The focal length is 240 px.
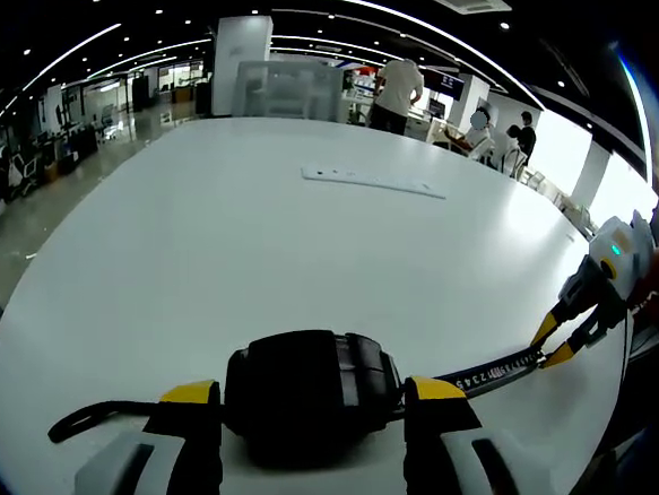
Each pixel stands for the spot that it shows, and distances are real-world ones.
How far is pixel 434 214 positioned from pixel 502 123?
600.9 cm

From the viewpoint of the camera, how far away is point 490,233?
1.282ft

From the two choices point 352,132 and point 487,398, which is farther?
point 352,132

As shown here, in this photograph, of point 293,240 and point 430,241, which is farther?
point 430,241

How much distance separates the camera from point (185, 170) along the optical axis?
373 millimetres

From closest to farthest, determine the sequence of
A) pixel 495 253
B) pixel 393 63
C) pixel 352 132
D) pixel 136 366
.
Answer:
1. pixel 136 366
2. pixel 495 253
3. pixel 352 132
4. pixel 393 63

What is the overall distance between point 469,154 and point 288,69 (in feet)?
9.700

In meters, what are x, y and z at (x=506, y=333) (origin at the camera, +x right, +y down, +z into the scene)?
(0.206, 0.095, 0.208)

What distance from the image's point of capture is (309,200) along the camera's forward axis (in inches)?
13.38

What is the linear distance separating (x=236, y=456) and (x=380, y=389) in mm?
108

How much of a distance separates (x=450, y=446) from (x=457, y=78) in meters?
4.496

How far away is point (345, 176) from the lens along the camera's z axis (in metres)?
0.432

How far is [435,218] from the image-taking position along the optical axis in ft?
1.232

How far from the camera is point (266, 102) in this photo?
2.857ft

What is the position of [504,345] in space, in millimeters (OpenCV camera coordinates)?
(194, 103, 196)

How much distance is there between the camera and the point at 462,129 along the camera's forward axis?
3953mm

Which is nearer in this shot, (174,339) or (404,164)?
(174,339)

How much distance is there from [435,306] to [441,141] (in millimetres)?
3833

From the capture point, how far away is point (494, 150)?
2923mm

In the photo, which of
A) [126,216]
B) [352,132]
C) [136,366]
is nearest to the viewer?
[136,366]

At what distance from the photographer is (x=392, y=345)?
18.3 centimetres

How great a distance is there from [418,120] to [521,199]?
325.4 cm

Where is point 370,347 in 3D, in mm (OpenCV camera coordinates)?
(17, 41, 92)
